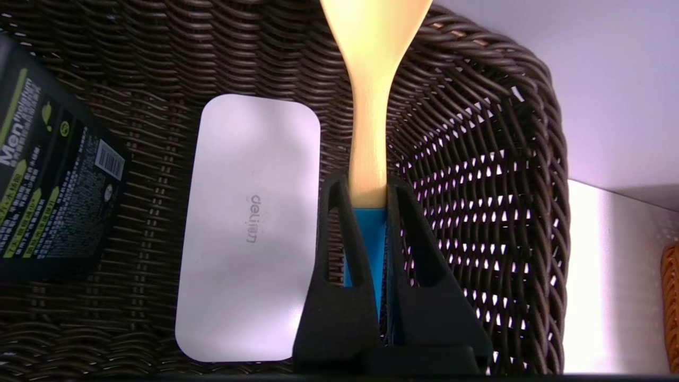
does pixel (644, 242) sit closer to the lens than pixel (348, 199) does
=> no
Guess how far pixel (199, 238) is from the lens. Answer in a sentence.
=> I'd say 6.4 inches.
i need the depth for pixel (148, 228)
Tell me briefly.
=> 7.3 inches from the camera.
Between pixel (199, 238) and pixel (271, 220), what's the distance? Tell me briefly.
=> Straight line: 1.4 inches.
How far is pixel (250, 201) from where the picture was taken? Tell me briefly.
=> About 6.8 inches.
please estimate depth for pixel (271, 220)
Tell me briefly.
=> About 6.9 inches from the camera.
